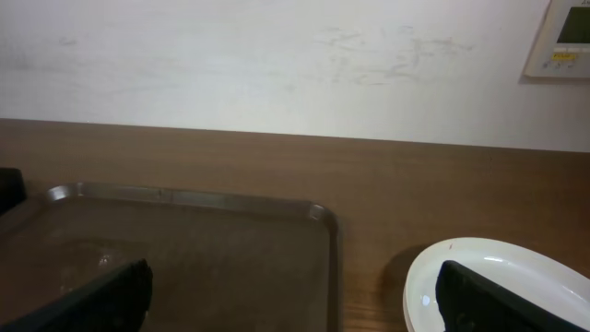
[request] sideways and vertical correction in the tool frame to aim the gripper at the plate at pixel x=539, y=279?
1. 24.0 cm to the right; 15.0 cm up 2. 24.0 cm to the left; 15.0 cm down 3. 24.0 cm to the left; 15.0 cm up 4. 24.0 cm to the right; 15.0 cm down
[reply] 4. 24.0 cm to the right; 15.0 cm down
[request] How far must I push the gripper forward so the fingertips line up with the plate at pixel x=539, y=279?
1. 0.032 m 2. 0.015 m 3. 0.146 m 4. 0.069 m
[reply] 3. 0.146 m
